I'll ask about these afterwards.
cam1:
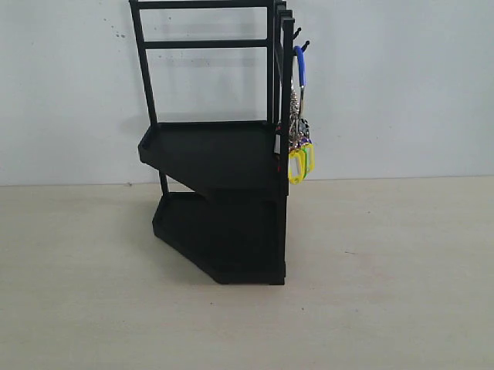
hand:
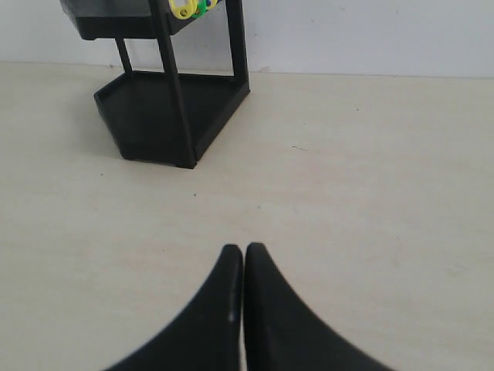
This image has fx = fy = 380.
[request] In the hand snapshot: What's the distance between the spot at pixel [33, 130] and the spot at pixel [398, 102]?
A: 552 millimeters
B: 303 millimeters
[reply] A: 552 millimeters
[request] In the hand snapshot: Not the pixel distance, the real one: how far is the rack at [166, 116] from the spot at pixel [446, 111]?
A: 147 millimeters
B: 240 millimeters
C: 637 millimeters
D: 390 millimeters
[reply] D: 390 millimeters
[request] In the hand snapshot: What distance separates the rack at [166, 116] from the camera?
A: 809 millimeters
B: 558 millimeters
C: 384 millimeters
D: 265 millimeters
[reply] B: 558 millimeters
